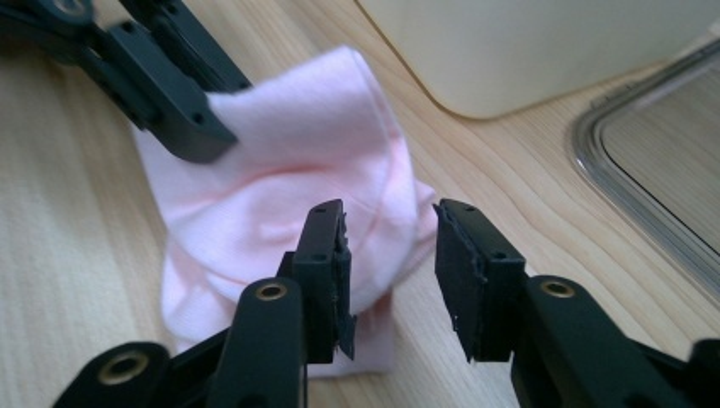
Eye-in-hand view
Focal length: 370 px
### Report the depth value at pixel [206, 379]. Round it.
approx. 6 centimeters

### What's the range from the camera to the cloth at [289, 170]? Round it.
approx. 10 centimeters

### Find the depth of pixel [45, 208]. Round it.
approx. 13 centimeters

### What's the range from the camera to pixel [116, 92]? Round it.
approx. 9 centimeters

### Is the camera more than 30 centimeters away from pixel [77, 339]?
no

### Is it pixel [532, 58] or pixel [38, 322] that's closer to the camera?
pixel [38, 322]

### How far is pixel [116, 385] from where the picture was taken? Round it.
approx. 5 centimeters

